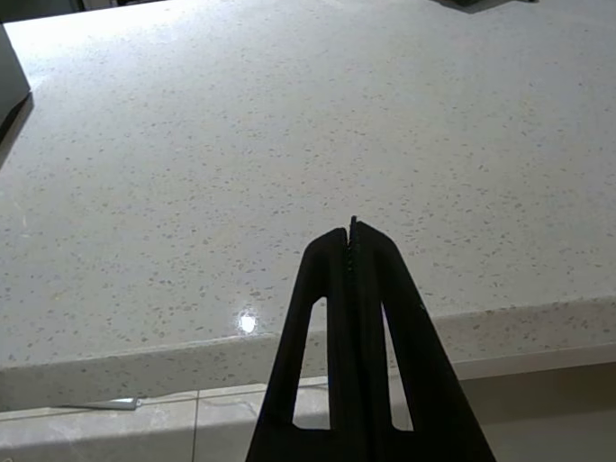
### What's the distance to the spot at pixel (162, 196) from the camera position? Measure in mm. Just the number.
400

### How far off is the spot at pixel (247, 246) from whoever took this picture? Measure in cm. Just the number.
35.5

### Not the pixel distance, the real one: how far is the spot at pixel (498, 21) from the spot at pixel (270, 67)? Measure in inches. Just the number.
9.1

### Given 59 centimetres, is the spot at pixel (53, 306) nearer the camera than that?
Yes

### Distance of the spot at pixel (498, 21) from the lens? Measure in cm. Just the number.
58.5

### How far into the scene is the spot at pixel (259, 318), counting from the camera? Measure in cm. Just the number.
31.1

